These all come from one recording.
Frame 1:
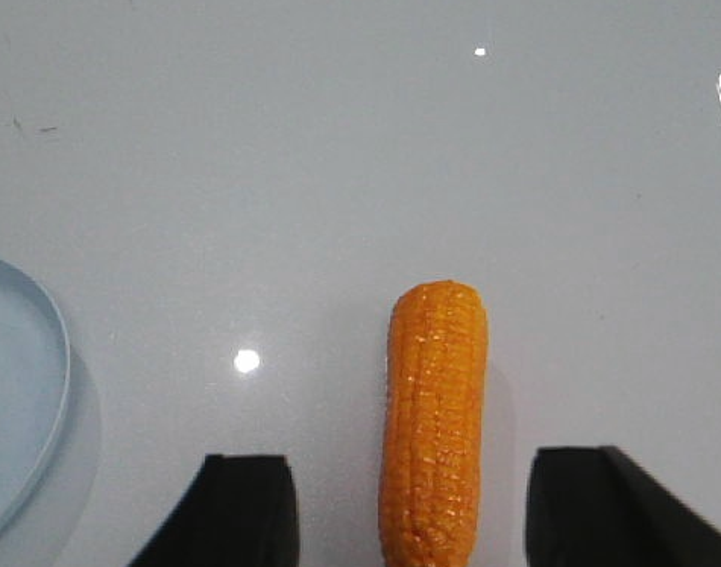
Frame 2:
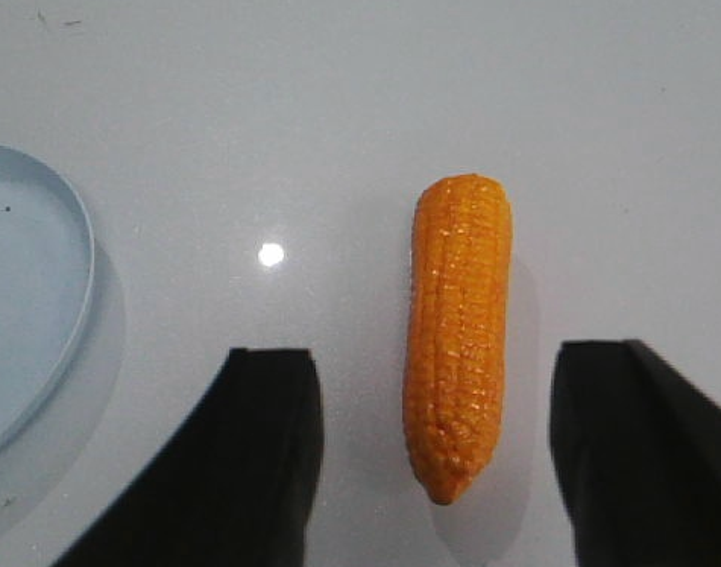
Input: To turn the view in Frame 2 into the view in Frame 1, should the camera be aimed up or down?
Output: up
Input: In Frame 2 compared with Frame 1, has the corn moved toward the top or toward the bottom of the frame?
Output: toward the top
